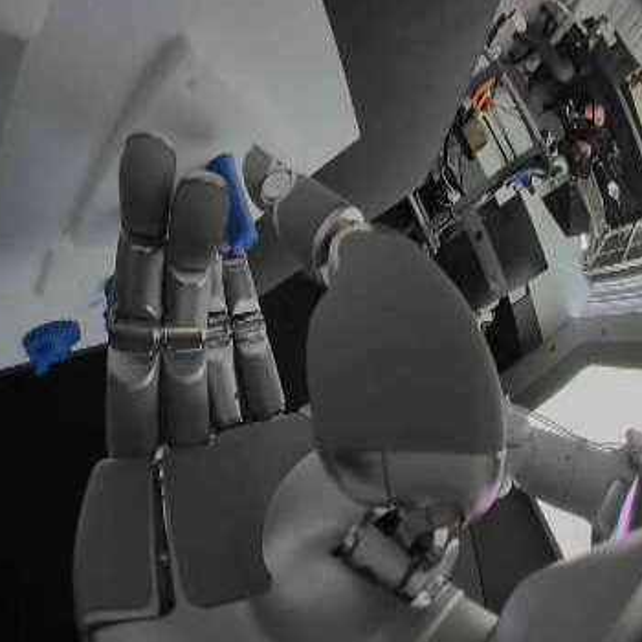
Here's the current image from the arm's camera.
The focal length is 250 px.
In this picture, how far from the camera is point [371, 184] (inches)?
Somewhere near 13.0 inches.

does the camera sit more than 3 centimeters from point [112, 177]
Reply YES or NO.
YES

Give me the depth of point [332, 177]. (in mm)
About 239 millimeters from the camera.

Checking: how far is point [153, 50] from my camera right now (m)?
About 0.047 meters from the camera.

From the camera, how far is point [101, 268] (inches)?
The depth is 5.1 inches.

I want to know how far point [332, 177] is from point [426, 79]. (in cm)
Close to 12.1 centimeters.

